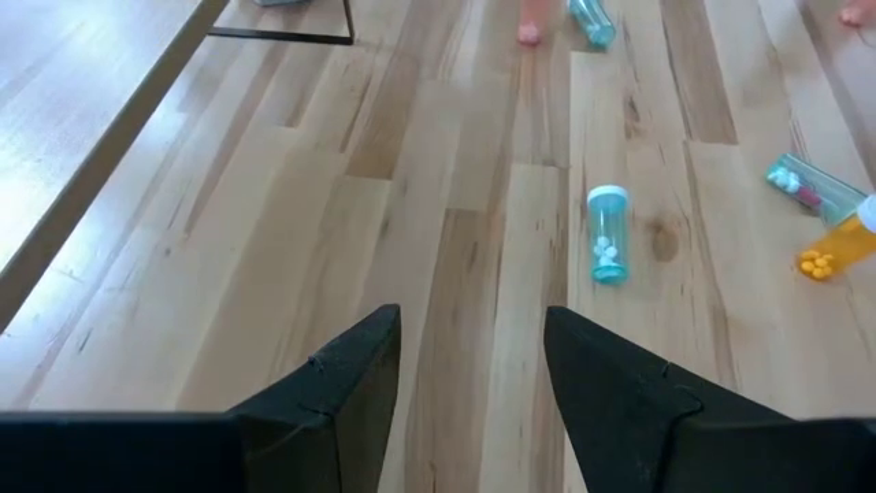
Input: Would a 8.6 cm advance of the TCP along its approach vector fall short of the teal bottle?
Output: Yes
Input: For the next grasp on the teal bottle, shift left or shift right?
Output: Right
